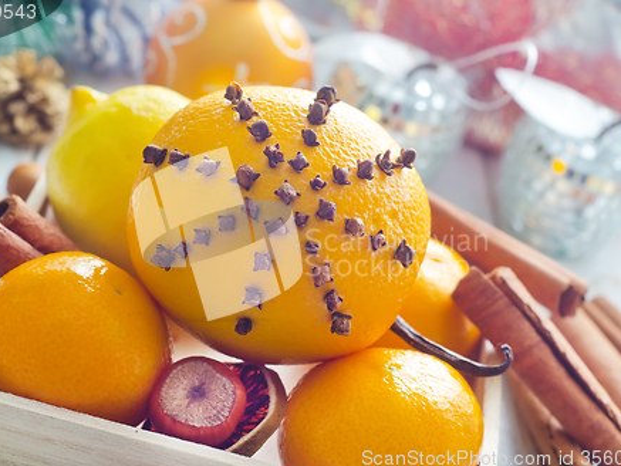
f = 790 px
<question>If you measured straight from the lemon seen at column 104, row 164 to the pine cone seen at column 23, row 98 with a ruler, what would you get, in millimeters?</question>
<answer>150 millimeters.</answer>
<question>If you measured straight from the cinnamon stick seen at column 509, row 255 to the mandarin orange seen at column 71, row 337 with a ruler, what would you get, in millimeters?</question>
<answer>163 millimeters.</answer>
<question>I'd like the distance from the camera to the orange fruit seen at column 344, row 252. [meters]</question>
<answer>0.206 meters.</answer>
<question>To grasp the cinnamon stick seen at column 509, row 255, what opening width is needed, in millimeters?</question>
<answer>15 millimeters.</answer>
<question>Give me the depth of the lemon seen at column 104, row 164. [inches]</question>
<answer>9.6 inches.</answer>
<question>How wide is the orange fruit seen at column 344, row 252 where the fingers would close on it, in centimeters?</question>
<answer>7.9 centimeters.</answer>
